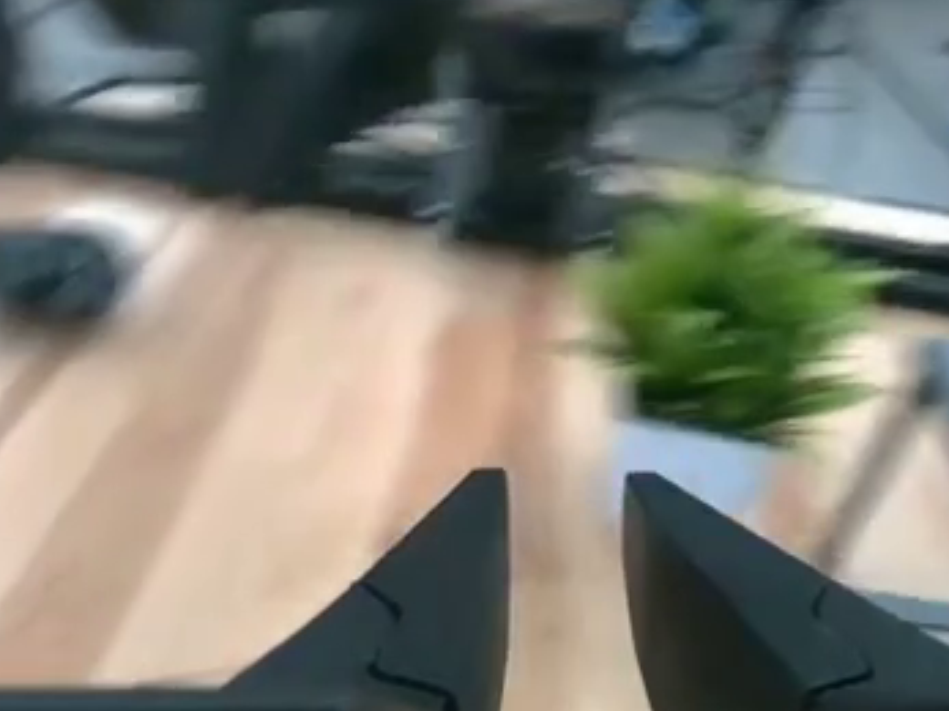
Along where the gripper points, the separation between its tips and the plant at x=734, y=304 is 9 in.
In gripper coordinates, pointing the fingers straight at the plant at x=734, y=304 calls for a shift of 3 in right and 2 in down.
